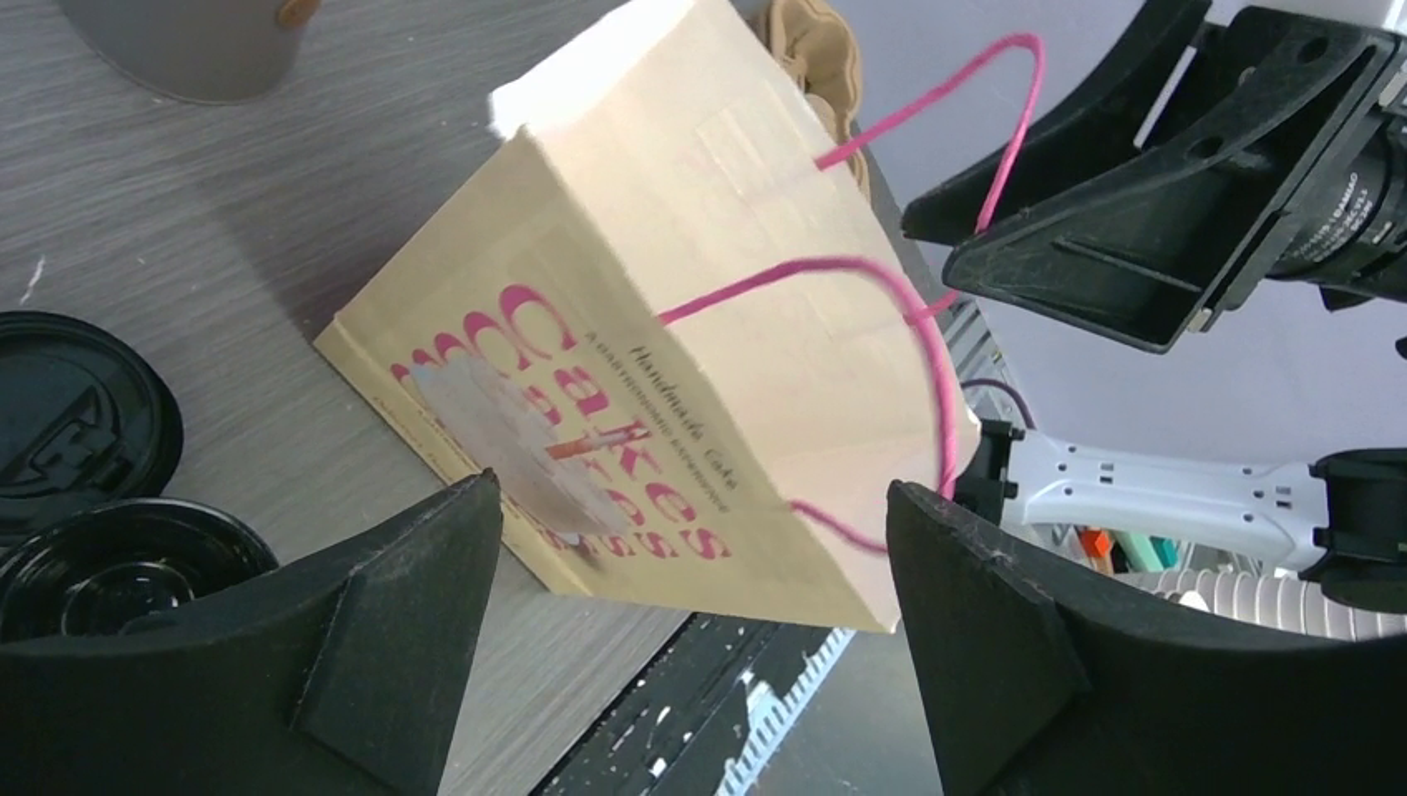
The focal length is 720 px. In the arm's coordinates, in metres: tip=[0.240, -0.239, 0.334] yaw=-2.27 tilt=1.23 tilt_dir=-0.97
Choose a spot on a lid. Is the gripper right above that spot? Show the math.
Lid: at (90, 413)
Spot straight below the gripper: (346, 555)
Error right in the picture ≈ -0.117 m
Error up in the picture ≈ 0.051 m
Picture right, in the arm's axes = (cos(yaw), sin(yaw)) = (cos(-2.27), sin(-2.27)) = (-0.644, -0.765)
Picture up, in the arm's axes = (-sin(yaw), cos(yaw)) = (0.765, -0.644)
Move = error right · picture right + error up · picture up = -0.117 · (-0.644, -0.765) + 0.051 · (0.765, -0.644) = (0.114, 0.057) m
Target = tip + move = (0.240, -0.239) + (0.114, 0.057) = (0.354, -0.182) m
Distance to move = √(0.114² + 0.057²) = 0.127 m
Lined up (within 0.02 m)? 0.127 ≥ 0.02, so no
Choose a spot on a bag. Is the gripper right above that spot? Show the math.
Bag: at (652, 431)
Spot straight below the gripper: (346, 555)
Error right in the picture ≈ 0.053 m
Error up in the picture ≈ 0.037 m
Picture right, in the arm's axes = (cos(yaw), sin(yaw)) = (cos(-2.27), sin(-2.27)) = (-0.644, -0.765)
Picture up, in the arm's axes = (-sin(yaw), cos(yaw)) = (0.765, -0.644)
Move = error right · picture right + error up · picture up = 0.053 · (-0.644, -0.765) + 0.037 · (0.765, -0.644) = (-0.006, -0.064) m
Target = tip + move = (0.240, -0.239) + (-0.006, -0.064) = (0.234, -0.303) m
Distance to move = √((-0.006)² + (-0.064)²) = 0.064 m
Lined up (within 0.02 m)? 0.064 ≥ 0.02, so no
